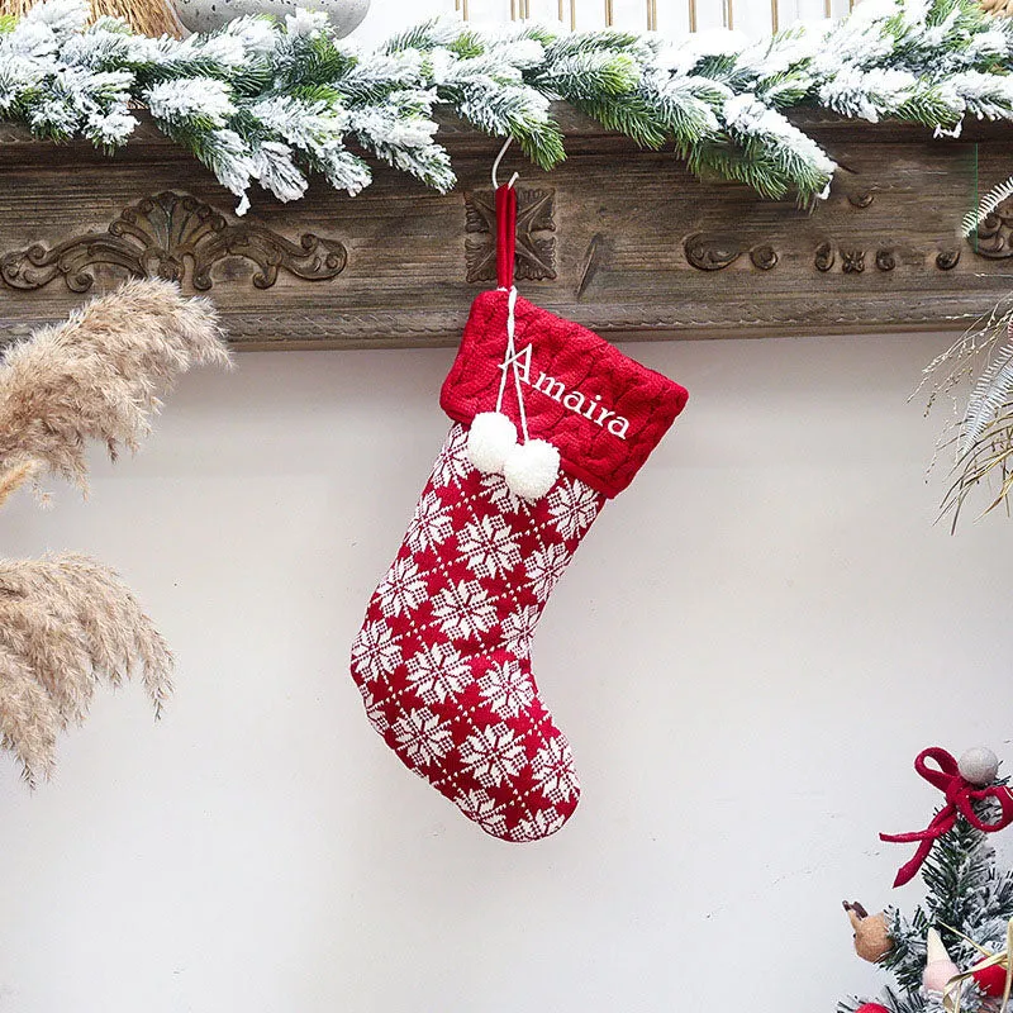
(1) Guess how far the white pom pom at <490, 441> is from the lens. Roughly is fine. Tell me briefly.
Solution: It's about 1.4 metres away.
(2) What distance is the red knit cuff from the camera at? Roughly is fine. Tell me briefly.
Solution: It's 1.4 metres away.
(3) distance from camera to point <531, 319>? Roughly is fine. Tell me briefly.
Solution: Maybe 1.4 metres.
(4) Camera distance of the red christmas stocking at <504, 557>? Roughly is fine. Tell me briefly.
Solution: Approximately 1.4 metres.
(5) How far away does the red hanging loop sit from the point where this was shot? Roughly is fine. Tell me briefly.
Solution: That's 1.4 metres.
(6) So how far away from us is the carved wooden rosette at <527, 236> in this picture? Roughly is fine. Tell me briefly.
Solution: I'd estimate 1.4 metres.
